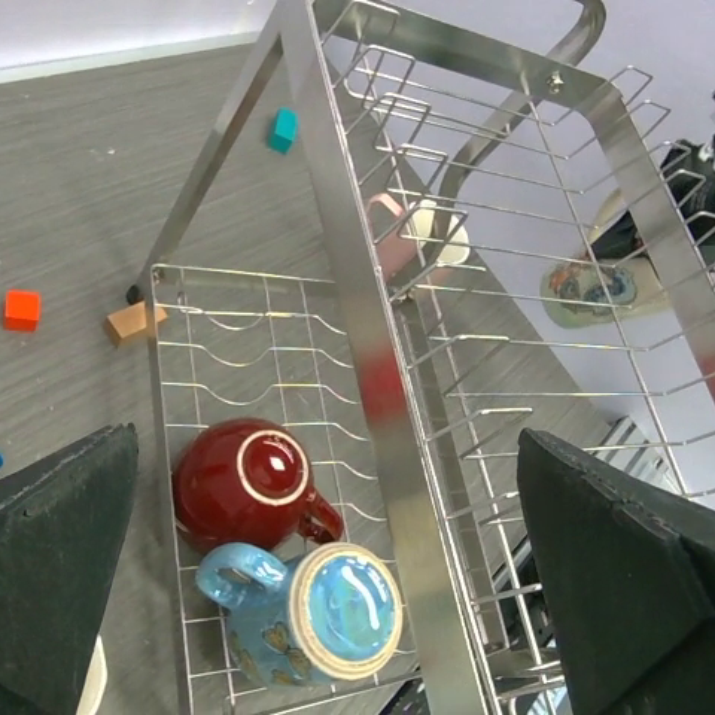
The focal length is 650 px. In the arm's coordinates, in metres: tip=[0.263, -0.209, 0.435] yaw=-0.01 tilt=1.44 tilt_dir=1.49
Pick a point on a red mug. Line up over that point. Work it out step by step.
Red mug: pixel (242, 480)
Spot straight below the gripper: (75, 652)
Error right in the picture ≈ 0.074 m
Error up in the picture ≈ 0.102 m
Picture right, in the arm's axes = (cos(yaw), sin(yaw)) = (cos(-0.01), sin(-0.01)) = (1.000, -0.010)
Picture up, in the arm's axes = (-sin(yaw), cos(yaw)) = (0.010, 1.000)
Move = error right × picture right + error up × picture up = 0.074 × (1.000, -0.010) + 0.102 × (0.010, 1.000) = (0.075, 0.101) m
New position = tip + move = (0.263, -0.209) + (0.075, 0.101) = (0.338, -0.108) m
Distance to move = √(0.075² + 0.101²) = 0.126 m
Lined up already (within 0.02 m)? 0.126 ≥ 0.02, so no
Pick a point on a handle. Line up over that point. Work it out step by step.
Handle: pixel (237, 559)
Spot straight below the gripper: (75, 652)
Error right in the picture ≈ 0.076 m
Error up in the picture ≈ 0.047 m
Picture right, in the arm's axes = (cos(yaw), sin(yaw)) = (cos(-0.01), sin(-0.01)) = (1.000, -0.010)
Picture up, in the arm's axes = (-sin(yaw), cos(yaw)) = (0.010, 1.000)
Move = error right × picture right + error up × picture up = 0.076 × (1.000, -0.010) + 0.047 × (0.010, 1.000) = (0.076, 0.046) m
New position = tip + move = (0.263, -0.209) + (0.076, 0.046) = (0.339, -0.163) m
Distance to move = √(0.076² + 0.046²) = 0.089 m
Lined up already (within 0.02 m)? 0.089 ≥ 0.02, so no
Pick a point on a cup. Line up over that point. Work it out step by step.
Cup: pixel (312, 607)
Spot straight below the gripper: (75, 652)
Error right in the picture ≈ 0.116 m
Error up in the picture ≈ 0.015 m
Picture right, in the arm's axes = (cos(yaw), sin(yaw)) = (cos(-0.01), sin(-0.01)) = (1.000, -0.010)
Picture up, in the arm's axes = (-sin(yaw), cos(yaw)) = (0.010, 1.000)
Move = error right × picture right + error up × picture up = 0.116 × (1.000, -0.010) + 0.015 × (0.010, 1.000) = (0.116, 0.014) m
New position = tip + move = (0.263, -0.209) + (0.116, 0.014) = (0.379, -0.195) m
Distance to move = √(0.116² + 0.014²) = 0.117 m
Lined up already (within 0.02 m)? 0.117 ≥ 0.02, so no
